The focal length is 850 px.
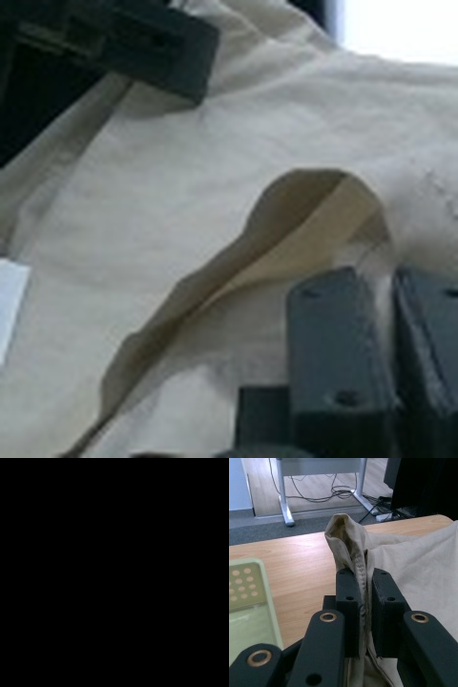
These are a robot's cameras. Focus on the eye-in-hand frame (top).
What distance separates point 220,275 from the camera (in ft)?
0.507

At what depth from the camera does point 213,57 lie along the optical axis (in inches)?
10.37

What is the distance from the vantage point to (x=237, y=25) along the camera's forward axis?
0.272 m

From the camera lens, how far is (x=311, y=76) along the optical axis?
258mm

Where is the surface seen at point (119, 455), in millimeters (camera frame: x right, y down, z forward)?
(-17, 35, 130)

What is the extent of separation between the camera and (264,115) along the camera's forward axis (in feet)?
0.831

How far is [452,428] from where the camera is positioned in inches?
2.93

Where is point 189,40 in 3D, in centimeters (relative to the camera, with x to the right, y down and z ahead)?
(-1.1, -5.5, 25.7)

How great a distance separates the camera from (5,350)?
0.678 ft

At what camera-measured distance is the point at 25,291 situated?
0.720 ft

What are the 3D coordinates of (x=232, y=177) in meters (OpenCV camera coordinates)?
(0.002, -0.014, 0.237)

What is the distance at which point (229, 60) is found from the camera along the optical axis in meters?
0.269
